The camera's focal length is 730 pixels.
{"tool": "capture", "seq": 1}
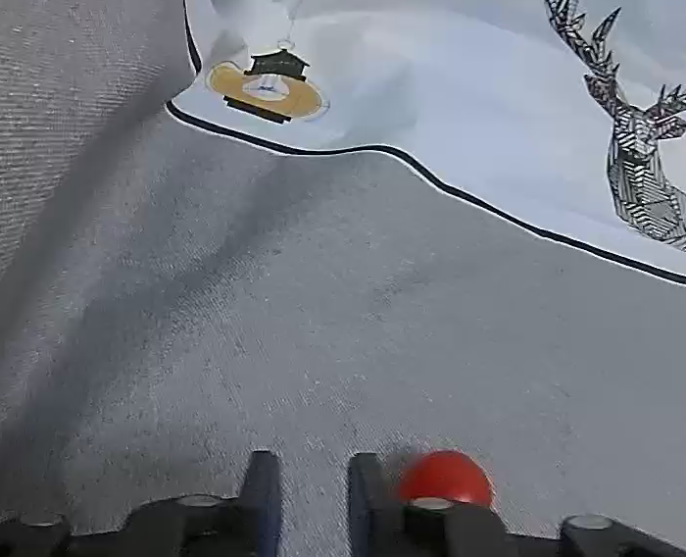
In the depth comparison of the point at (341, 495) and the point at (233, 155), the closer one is the point at (341, 495).
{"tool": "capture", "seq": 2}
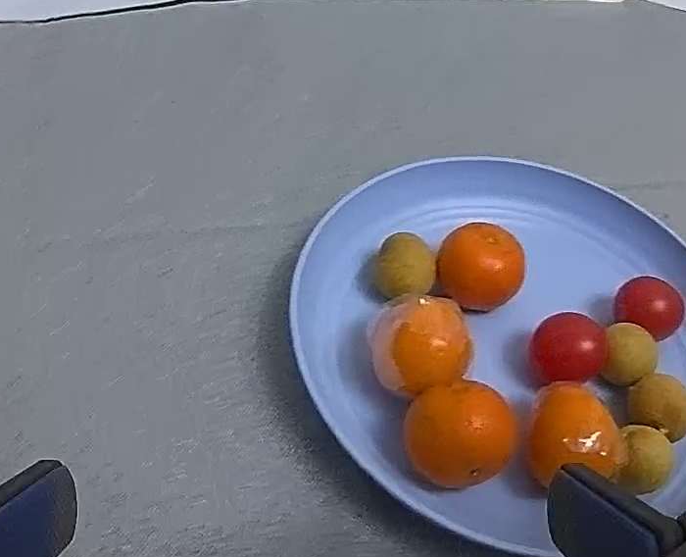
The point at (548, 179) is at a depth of 0.344 m.
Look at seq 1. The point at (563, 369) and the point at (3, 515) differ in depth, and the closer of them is the point at (3, 515).
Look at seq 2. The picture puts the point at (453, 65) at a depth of 0.446 m.
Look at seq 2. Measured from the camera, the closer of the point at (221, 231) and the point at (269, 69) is the point at (221, 231).
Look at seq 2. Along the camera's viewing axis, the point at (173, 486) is 0.245 m out.
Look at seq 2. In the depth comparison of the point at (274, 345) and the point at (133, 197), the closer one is the point at (274, 345).
